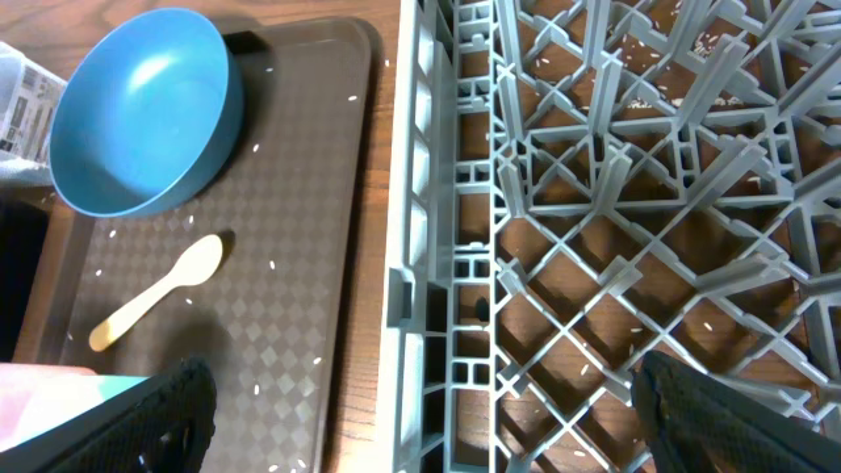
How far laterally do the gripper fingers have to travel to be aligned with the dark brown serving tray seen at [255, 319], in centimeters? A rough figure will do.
The lateral shift required before the jaws line up with the dark brown serving tray seen at [255, 319] is 13 centimeters left.
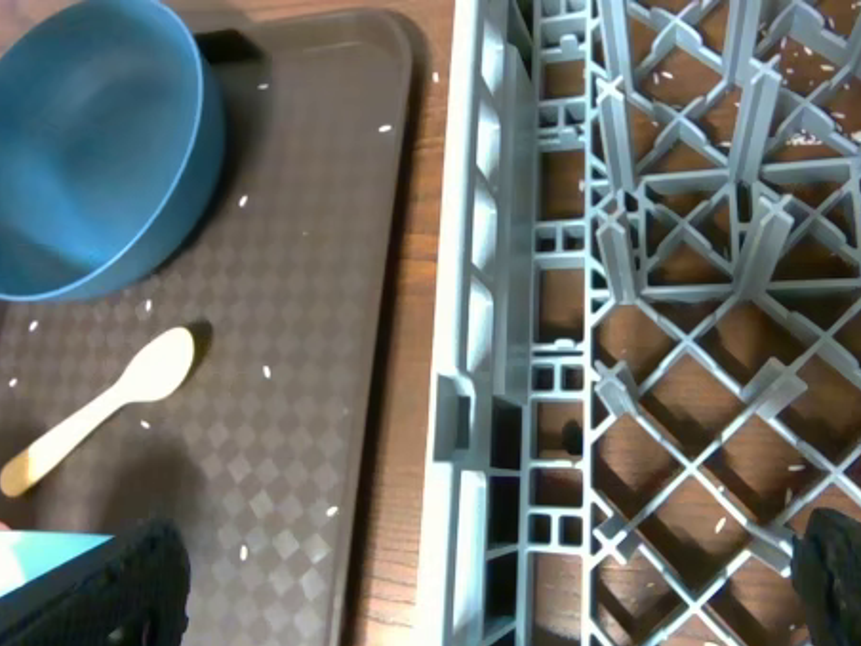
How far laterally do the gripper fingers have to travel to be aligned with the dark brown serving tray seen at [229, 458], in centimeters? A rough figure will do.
The lateral shift required before the jaws line up with the dark brown serving tray seen at [229, 458] is 14 centimeters left.
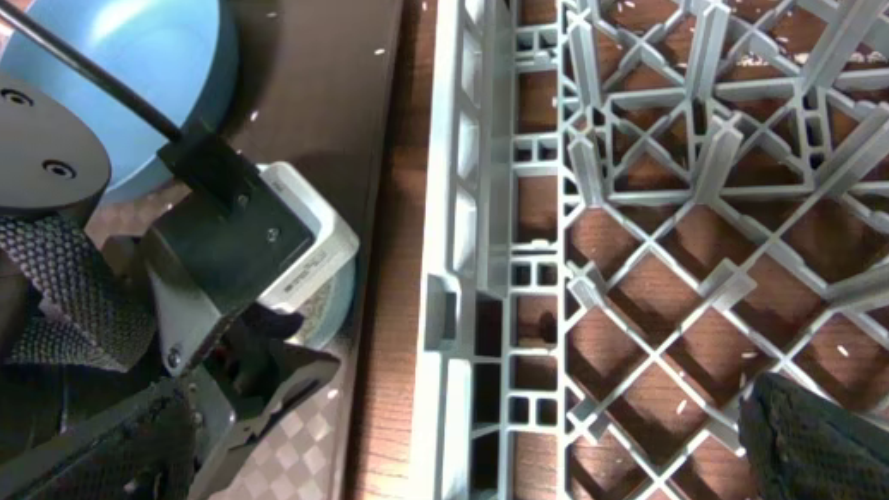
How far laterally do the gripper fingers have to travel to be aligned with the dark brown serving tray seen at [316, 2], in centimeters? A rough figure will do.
The lateral shift required before the jaws line up with the dark brown serving tray seen at [316, 2] is 10 centimeters left.
